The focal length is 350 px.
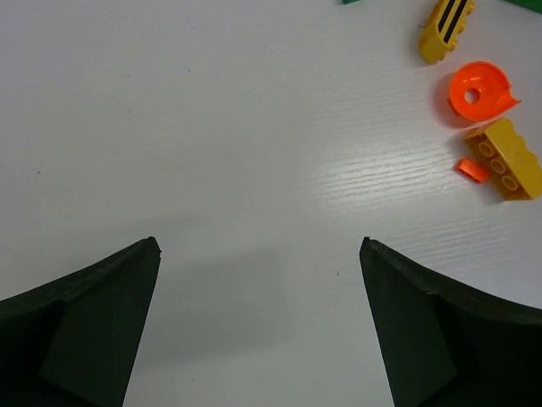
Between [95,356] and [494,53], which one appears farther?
[494,53]

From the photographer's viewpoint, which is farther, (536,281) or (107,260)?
(536,281)

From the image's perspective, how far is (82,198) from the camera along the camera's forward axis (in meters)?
0.290

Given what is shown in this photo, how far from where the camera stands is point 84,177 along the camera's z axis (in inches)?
11.44

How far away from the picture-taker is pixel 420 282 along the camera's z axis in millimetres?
95

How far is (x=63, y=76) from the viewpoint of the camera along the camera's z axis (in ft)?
0.961

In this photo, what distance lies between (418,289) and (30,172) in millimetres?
315

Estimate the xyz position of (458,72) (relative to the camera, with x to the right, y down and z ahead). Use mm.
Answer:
(148, -103, 273)

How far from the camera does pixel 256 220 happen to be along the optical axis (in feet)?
0.946

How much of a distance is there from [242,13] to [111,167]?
0.554 ft

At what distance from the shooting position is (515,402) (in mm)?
60

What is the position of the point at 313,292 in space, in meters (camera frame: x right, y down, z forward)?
(0.034, 0.072, 0.286)

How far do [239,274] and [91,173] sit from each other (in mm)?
148

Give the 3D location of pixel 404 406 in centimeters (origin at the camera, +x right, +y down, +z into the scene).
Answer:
(3.9, 6.0, 10.2)

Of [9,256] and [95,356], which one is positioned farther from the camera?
[9,256]

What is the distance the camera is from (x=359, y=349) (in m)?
0.285

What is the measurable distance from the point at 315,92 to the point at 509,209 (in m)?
0.187

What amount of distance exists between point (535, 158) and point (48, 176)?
38.3 cm

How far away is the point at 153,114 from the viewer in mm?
292

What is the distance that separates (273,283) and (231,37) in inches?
8.11

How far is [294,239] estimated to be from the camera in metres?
0.288
